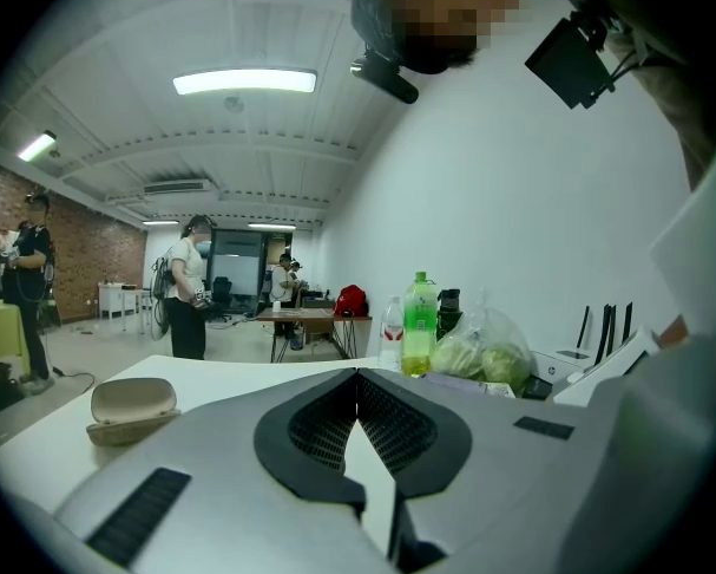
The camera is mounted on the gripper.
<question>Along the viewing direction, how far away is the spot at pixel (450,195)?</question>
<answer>32.7 inches</answer>
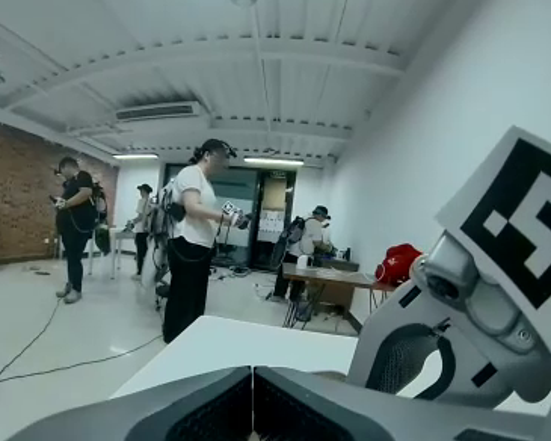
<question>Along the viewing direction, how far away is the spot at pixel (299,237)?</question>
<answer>112.7 inches</answer>
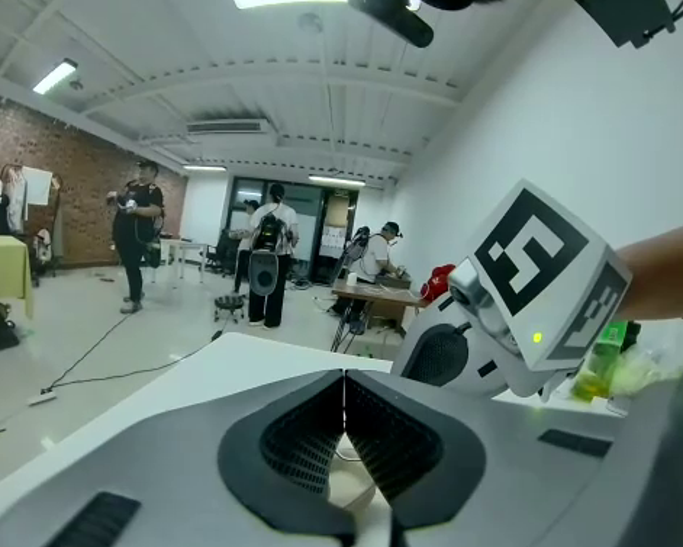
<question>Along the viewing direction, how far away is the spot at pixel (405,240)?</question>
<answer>137.1 inches</answer>
